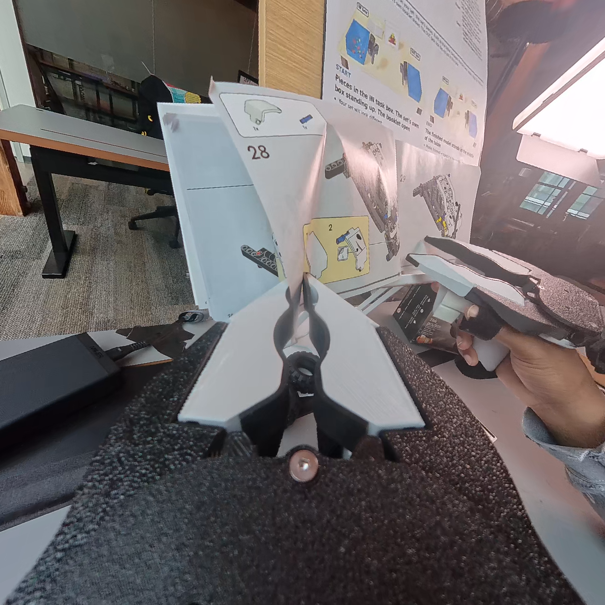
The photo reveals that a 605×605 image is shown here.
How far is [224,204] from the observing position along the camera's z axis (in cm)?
16.3

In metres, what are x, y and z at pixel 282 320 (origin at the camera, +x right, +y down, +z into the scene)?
(-0.008, 0.007, 0.100)

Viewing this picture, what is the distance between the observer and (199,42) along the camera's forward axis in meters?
2.535

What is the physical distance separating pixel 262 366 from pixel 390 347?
0.141 ft

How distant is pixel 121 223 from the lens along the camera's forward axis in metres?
1.984

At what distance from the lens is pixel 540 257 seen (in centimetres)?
307.0

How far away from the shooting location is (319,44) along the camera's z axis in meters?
0.181

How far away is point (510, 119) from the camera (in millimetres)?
570

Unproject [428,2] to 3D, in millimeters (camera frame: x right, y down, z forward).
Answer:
(121, -288, 244)

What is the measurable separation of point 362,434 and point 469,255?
0.902 feet

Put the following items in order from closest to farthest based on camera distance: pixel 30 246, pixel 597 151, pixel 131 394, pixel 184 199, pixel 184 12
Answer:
1. pixel 184 199
2. pixel 131 394
3. pixel 597 151
4. pixel 30 246
5. pixel 184 12

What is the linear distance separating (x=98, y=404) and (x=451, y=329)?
478 mm

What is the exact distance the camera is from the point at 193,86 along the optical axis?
8.829 feet

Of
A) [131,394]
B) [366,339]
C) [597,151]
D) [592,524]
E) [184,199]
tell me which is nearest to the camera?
[366,339]

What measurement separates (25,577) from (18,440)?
0.300 feet

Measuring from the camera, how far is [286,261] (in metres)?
0.124

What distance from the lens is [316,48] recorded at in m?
0.179

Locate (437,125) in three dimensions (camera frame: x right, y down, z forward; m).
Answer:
(0.147, -0.193, 0.277)

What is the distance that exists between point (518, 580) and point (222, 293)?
6.69 inches

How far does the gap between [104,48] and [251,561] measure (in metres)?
3.673

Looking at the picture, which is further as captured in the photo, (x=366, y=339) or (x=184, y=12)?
(x=184, y=12)

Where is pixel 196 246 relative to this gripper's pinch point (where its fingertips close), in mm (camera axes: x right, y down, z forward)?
(-69, -22, 11)

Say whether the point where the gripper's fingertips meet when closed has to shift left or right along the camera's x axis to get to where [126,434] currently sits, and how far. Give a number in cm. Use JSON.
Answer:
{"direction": "left", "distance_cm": 4.2}

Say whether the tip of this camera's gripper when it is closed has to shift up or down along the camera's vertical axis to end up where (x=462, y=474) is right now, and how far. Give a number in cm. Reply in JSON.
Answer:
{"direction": "down", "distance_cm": 5.1}

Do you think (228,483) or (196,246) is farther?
(196,246)

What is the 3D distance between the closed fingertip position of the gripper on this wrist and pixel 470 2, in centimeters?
41.8

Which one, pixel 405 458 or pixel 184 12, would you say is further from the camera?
pixel 184 12
